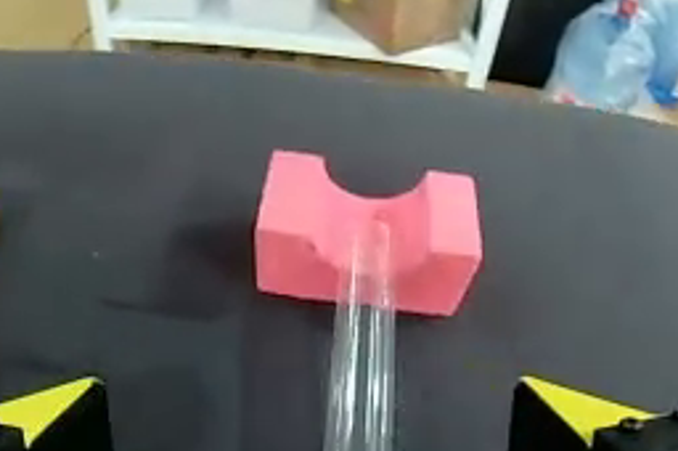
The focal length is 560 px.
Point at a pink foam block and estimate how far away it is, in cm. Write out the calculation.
Position in the image: (313, 221)
Opposite edges: (256, 219), (479, 250)
Span in the image = sqrt((479 - 256)**2 + (250 - 219)**2) = 225 px
Physical span ~ 7.9 cm
Distance from the camera = focal length * physical span / span in the image = 560 * 7.9 / 225 = 19.7 cm
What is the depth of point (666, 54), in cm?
165.9
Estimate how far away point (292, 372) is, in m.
0.20
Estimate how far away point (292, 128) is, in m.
0.29
